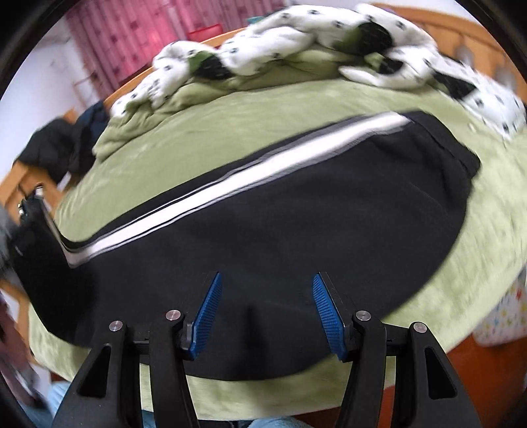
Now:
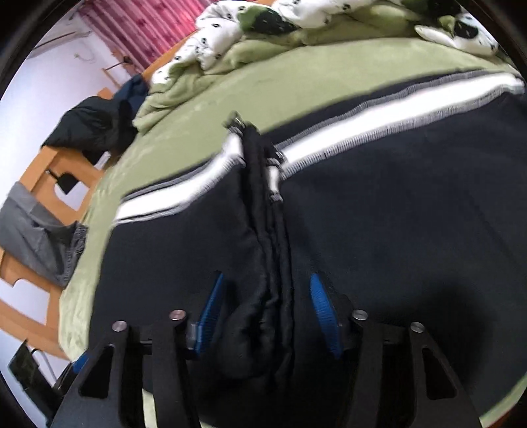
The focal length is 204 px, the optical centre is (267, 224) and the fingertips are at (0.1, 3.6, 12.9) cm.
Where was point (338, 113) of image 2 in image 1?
[214, 179]
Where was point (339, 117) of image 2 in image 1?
[213, 183]
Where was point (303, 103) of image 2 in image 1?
[208, 162]
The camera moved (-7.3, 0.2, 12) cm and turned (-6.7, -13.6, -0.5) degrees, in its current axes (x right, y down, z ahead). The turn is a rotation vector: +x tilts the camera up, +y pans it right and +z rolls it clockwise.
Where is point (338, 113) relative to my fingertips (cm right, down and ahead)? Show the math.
Same point in image 1: (214, 179)
Lens distortion: too large to triangulate
Depth by eye ≈ 16.2 cm
Right of the camera ≈ 6.6 cm
Down from the camera ≈ -10.4 cm
From the fingertips = (right, down, depth) − fingertips = (6.6, -10.4, 16.2) − (0.1, 3.6, 12.9) = (6.5, -14.0, 3.3) cm
Is that point where the fingertips would close? no
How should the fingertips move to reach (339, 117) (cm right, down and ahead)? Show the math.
Same point in image 1: (213, 183)
Lens distortion: too large to triangulate
Depth by eye ≈ 15.9 cm
Right of the camera ≈ 6.5 cm
Down from the camera ≈ -9.7 cm
From the fingertips = (right, down, depth) − fingertips = (6.5, -9.7, 15.9) − (0.1, 3.6, 12.9) = (6.4, -13.3, 3.0) cm
Is that point where the fingertips would close? no
